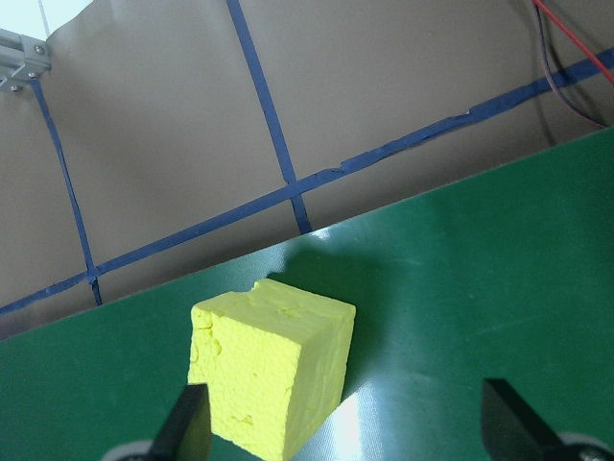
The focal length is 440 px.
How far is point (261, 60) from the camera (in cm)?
33.6
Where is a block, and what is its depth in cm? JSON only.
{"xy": [274, 379], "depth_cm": 20.3}
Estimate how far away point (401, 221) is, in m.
0.223
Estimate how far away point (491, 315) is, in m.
0.207
